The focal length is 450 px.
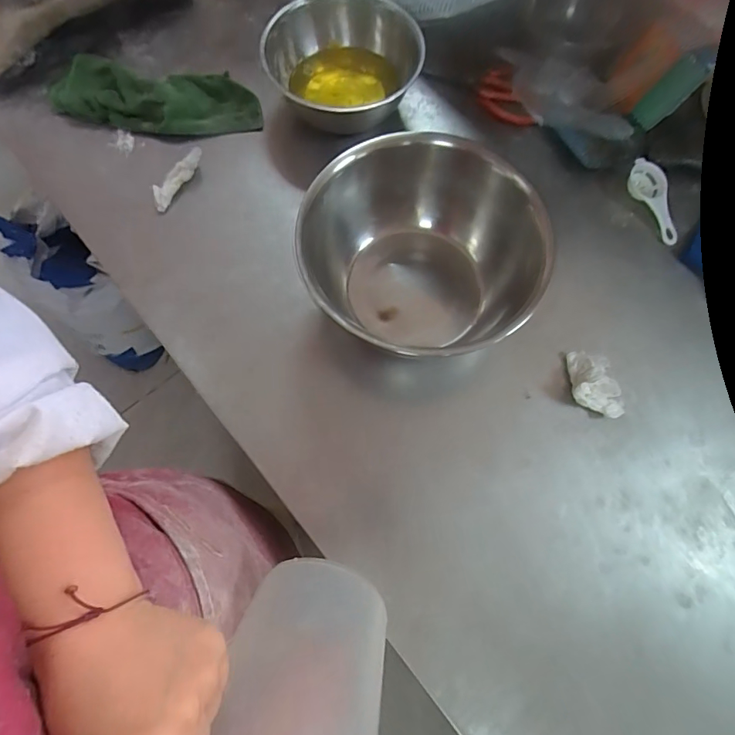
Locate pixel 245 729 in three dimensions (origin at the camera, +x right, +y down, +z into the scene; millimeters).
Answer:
(-71, 210, 263)

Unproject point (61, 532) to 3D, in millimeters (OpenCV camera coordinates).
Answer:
(-161, 87, 239)

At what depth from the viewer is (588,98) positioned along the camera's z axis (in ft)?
1.73

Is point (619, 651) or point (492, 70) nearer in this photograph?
point (619, 651)

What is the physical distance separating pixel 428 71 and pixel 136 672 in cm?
66.5

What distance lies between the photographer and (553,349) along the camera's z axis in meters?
0.50

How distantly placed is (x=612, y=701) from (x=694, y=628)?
0.10 meters

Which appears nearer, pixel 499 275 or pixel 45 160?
pixel 499 275

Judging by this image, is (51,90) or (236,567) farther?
(51,90)

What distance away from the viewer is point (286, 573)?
1.208 feet

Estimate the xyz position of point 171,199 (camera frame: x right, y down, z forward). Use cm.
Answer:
(-24.7, -21.1, 57.1)

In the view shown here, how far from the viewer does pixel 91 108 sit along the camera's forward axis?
23.43 inches

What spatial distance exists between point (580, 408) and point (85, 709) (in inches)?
18.36

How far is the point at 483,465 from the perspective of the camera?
1.608ft

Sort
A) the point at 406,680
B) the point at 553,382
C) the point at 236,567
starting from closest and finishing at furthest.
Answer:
1. the point at 236,567
2. the point at 553,382
3. the point at 406,680

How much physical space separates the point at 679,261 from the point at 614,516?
306 mm

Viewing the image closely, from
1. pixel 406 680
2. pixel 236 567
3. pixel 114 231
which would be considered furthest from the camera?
pixel 406 680

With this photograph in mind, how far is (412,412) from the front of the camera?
521 millimetres

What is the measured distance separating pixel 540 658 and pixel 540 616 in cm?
3.6

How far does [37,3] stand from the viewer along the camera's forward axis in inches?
21.79

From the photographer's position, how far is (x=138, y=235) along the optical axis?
1.834ft

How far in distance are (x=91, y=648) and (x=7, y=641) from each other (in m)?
0.04

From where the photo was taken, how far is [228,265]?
551 millimetres
